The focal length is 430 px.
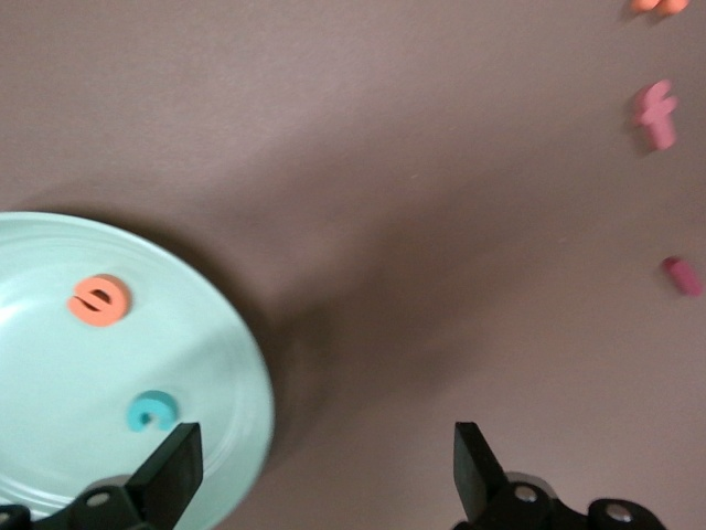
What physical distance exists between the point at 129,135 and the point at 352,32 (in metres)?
0.113

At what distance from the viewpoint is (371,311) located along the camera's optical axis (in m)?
0.235

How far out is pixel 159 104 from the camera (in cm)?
19.4

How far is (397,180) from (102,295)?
156 mm

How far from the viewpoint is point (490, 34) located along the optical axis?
7.93 inches

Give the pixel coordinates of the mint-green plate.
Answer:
[237,364]

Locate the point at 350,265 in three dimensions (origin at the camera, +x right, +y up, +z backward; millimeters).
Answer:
(-3, 2, -226)

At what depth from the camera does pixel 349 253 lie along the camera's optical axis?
0.735 ft

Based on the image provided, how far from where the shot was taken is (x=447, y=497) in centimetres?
27.7

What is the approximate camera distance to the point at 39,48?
0.183m

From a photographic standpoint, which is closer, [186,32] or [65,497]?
[186,32]

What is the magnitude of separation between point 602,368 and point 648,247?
0.077 meters

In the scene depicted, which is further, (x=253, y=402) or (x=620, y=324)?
(x=620, y=324)

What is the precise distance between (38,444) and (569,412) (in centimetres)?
31.0

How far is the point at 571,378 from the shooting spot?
26.2 cm

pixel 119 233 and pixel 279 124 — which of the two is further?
pixel 279 124

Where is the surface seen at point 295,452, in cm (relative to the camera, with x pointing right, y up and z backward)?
(-3.7, -10.9, -25.5)

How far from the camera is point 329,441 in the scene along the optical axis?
0.255 metres
